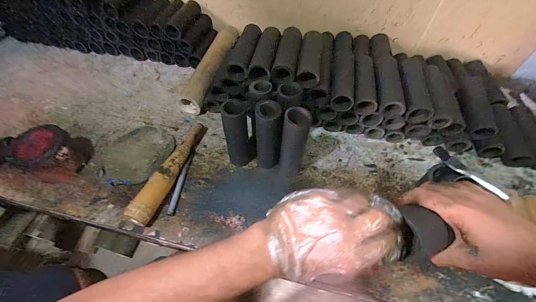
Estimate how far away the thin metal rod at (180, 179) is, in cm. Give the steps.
Opposite edges: (191, 151), (170, 215)
Physical span across the view ≈ 15.9 cm
Span in pixels = √((191 − 170)² + (215 − 151)²) = 67 px
Focal length ≈ 230 px
Distance from the camera = focal length × physical span ÷ span in pixels = 230 × 15.9 ÷ 67 = 54.6 cm
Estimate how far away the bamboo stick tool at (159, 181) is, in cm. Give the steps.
Opposite edges: (204, 126), (131, 222)
Physical span across the view ≈ 28.4 cm
Span in pixels = √((204 − 131)² + (222 − 126)²) = 121 px
Distance from the camera = focal length × physical span ÷ span in pixels = 230 × 28.4 ÷ 121 = 54.0 cm
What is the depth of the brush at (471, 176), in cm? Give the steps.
Opposite edges: (434, 148), (506, 200)
Physical span across the view ≈ 17.5 cm
Span in pixels = √((506 − 434)² + (200 − 148)²) = 89 px
Distance from the camera = focal length × physical span ÷ span in pixels = 230 × 17.5 ÷ 89 = 45.2 cm
